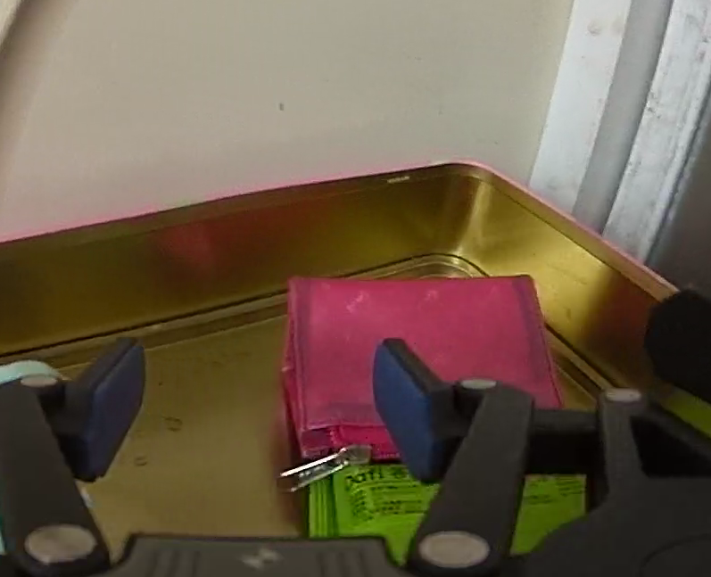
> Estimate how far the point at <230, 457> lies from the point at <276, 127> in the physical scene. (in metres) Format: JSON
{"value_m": 0.160}
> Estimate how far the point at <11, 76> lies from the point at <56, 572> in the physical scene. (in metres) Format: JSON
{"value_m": 0.231}
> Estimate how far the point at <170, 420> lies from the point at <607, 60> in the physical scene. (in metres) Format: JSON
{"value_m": 0.331}
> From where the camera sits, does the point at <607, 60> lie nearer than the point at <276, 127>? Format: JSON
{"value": false}
